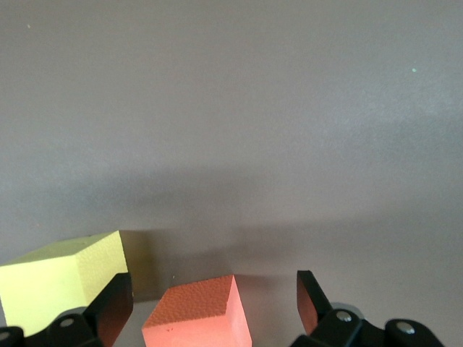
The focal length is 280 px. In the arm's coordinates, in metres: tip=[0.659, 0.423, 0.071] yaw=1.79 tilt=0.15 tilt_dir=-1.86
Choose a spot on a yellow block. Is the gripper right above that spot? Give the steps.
Yellow block: at (58, 277)
Spot straight below the gripper: (230, 241)
Error right in the picture ≈ -0.108 m
Error up in the picture ≈ -0.010 m
Picture right, in the arm's axes = (cos(yaw), sin(yaw)) = (cos(1.79), sin(1.79)) = (-0.217, 0.976)
Picture up, in the arm's axes = (-sin(yaw), cos(yaw)) = (-0.976, -0.217)
Move = error right × picture right + error up × picture up = -0.108 × (-0.217, 0.976) + (-0.010) × (-0.976, -0.217) = (0.033, -0.103) m
New position = tip + move = (0.659, 0.423) + (0.033, -0.103) = (0.692, 0.320) m
Distance to move = √(0.033² + (-0.103)²) = 0.108 m
Lined up (within 0.02 m)? 0.108 ≥ 0.02, so no
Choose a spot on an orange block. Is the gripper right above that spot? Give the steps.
Orange block: at (198, 314)
Spot straight below the gripper: (230, 241)
Error right in the picture ≈ -0.017 m
Error up in the picture ≈ -0.037 m
Picture right, in the arm's axes = (cos(yaw), sin(yaw)) = (cos(1.79), sin(1.79)) = (-0.217, 0.976)
Picture up, in the arm's axes = (-sin(yaw), cos(yaw)) = (-0.976, -0.217)
Move = error right × picture right + error up × picture up = -0.017 × (-0.217, 0.976) + (-0.037) × (-0.976, -0.217) = (0.040, -0.009) m
New position = tip + move = (0.659, 0.423) + (0.040, -0.009) = (0.699, 0.414) m
Distance to move = √(0.040² + (-0.009)²) = 0.041 m
Lined up (within 0.02 m)? 0.041 ≥ 0.02, so no
